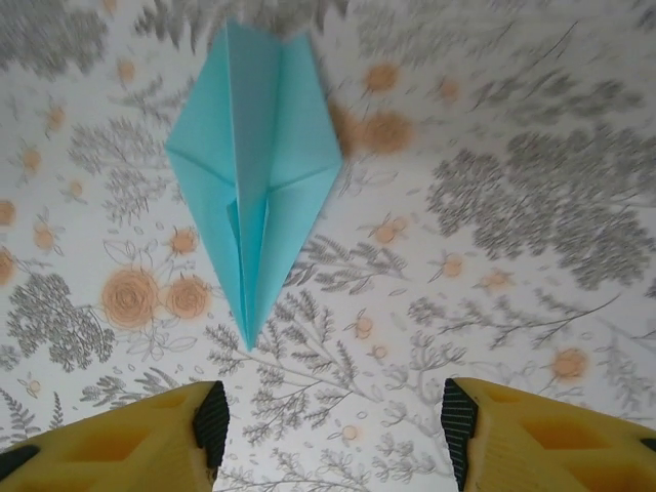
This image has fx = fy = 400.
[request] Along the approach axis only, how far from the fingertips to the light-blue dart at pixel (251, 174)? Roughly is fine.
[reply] 0.17 m
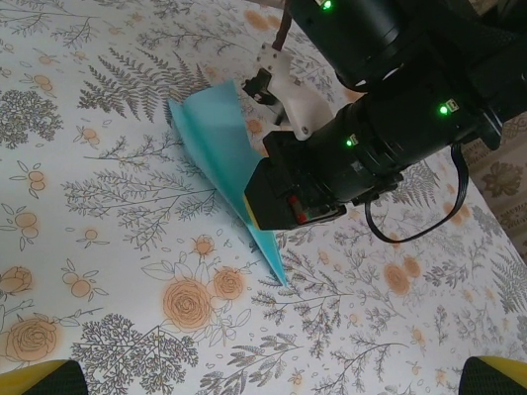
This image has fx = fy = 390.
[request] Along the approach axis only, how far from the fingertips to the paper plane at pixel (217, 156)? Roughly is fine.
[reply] 0.29 m
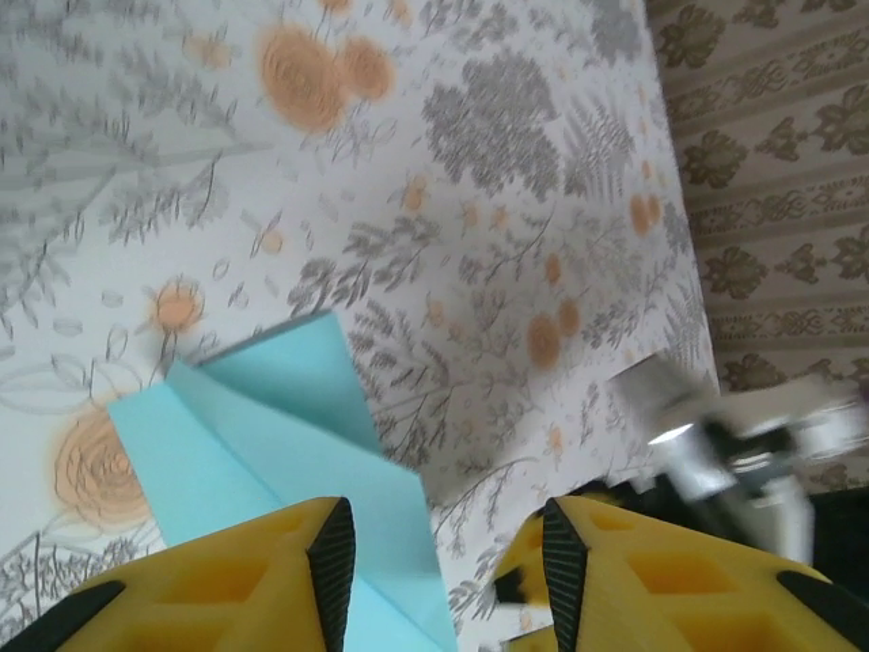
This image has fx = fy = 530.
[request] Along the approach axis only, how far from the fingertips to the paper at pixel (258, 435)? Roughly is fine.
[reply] 0.10 m
